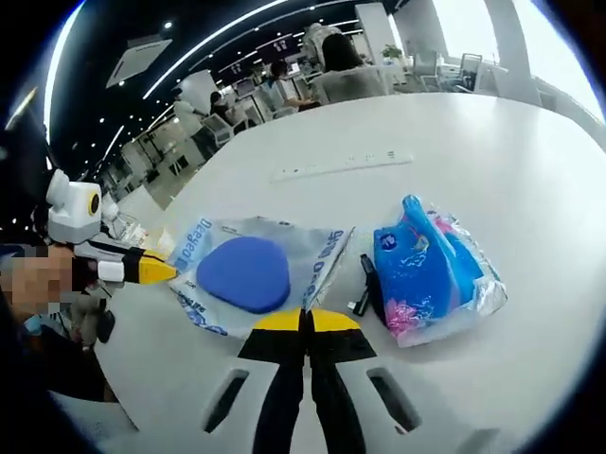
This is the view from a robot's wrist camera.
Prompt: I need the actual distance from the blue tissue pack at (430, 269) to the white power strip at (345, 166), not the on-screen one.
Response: 10.7in

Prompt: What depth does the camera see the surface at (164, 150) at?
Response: 168.4in

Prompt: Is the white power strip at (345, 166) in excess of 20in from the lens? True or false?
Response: False

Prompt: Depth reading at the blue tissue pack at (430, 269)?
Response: 5.0in

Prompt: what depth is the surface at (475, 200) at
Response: 8.0in

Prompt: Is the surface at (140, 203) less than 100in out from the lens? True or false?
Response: True

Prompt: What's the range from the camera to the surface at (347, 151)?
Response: 15.9in

